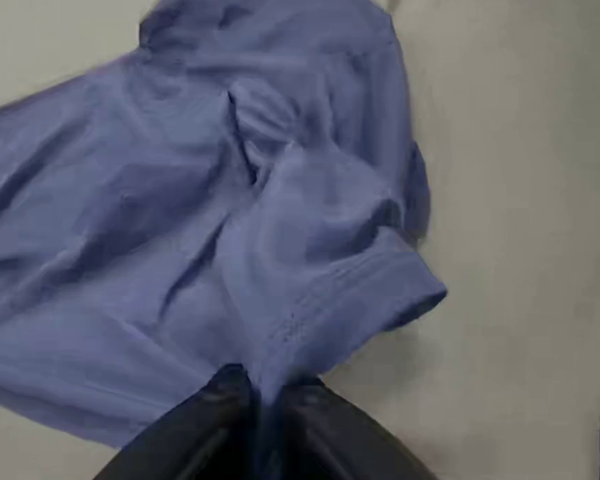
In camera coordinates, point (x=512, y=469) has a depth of 0.143 m.
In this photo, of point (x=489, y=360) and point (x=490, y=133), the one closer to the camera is point (x=489, y=360).
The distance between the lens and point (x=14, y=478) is 0.186 m.
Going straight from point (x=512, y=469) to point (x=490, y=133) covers 0.183 m.
